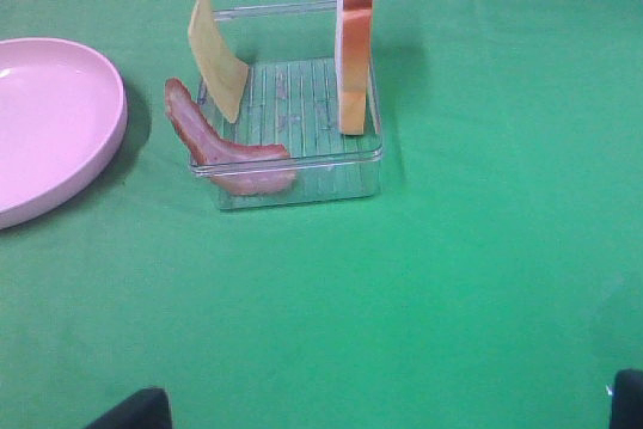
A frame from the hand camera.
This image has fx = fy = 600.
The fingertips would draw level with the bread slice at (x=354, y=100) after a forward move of 366 mm.
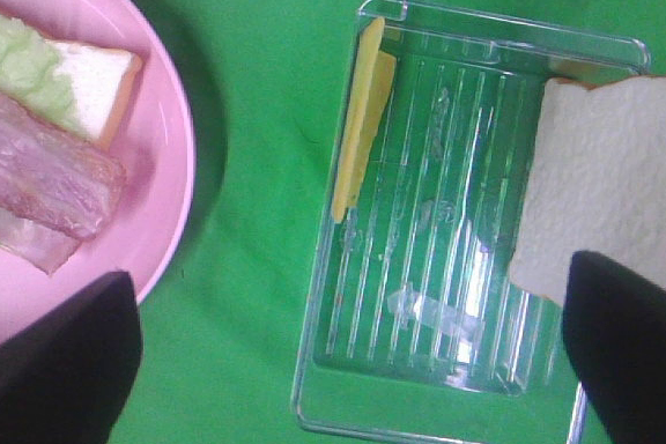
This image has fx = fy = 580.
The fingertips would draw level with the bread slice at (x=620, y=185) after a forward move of 104 mm.
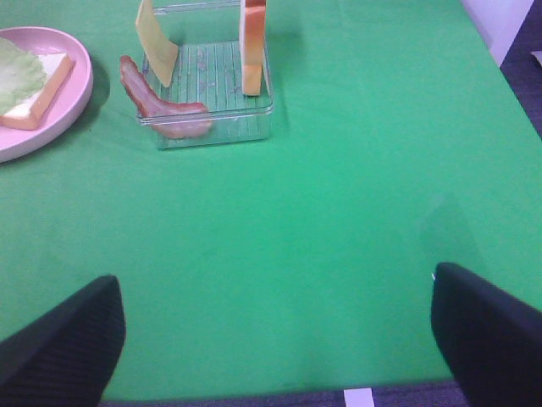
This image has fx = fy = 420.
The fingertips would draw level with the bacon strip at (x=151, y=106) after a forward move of 323 mm.
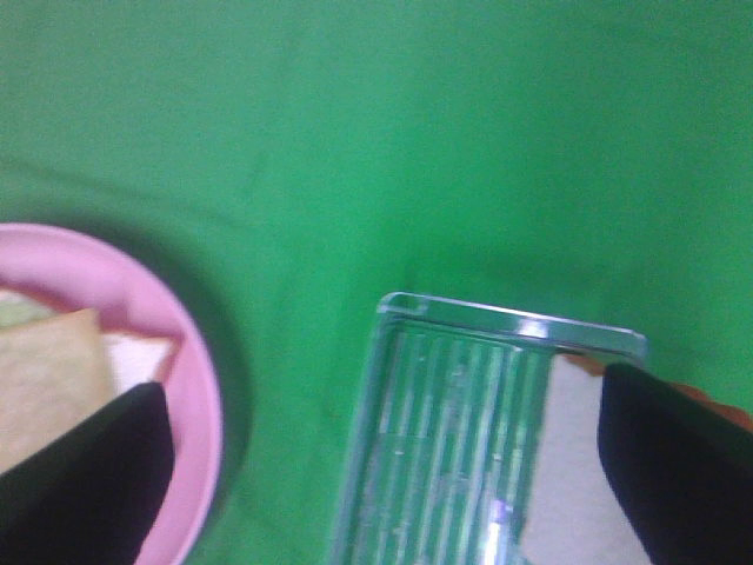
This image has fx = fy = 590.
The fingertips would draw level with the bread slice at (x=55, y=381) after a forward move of 153 mm.
